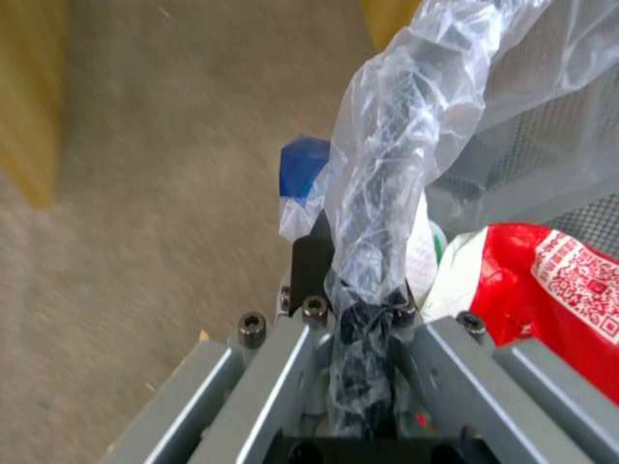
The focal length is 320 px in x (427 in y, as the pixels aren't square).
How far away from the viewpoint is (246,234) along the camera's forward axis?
0.539 m

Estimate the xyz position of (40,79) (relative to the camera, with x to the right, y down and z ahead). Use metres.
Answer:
(-0.419, -0.176, 0.480)

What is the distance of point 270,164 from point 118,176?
25.7 cm

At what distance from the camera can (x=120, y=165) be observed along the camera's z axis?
0.528 meters

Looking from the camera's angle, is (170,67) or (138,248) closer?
(138,248)

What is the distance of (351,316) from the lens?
0.332 feet

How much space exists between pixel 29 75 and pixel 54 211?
14.7 cm

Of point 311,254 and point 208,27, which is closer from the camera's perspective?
point 311,254

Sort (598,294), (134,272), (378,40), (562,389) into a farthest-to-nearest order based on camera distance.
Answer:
(378,40) → (134,272) → (598,294) → (562,389)

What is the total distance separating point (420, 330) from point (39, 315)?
1.724ft

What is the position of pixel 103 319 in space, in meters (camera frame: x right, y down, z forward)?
(-0.295, 0.093, 0.440)

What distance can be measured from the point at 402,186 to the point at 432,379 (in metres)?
0.045

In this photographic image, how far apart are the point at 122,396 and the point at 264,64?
0.537 metres

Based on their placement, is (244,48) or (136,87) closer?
(136,87)

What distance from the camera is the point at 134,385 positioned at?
16.56 inches

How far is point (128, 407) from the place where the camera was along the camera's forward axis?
0.410 metres

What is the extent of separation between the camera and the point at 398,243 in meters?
0.102

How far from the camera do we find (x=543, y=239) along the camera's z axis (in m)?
0.139

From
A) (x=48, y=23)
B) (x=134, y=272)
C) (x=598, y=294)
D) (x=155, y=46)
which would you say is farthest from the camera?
(x=155, y=46)

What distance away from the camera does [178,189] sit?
537mm

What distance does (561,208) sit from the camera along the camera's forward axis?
18.2 centimetres

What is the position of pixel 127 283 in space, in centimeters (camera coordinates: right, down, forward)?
(-27.4, 5.7, 46.5)

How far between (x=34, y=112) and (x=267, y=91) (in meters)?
0.385
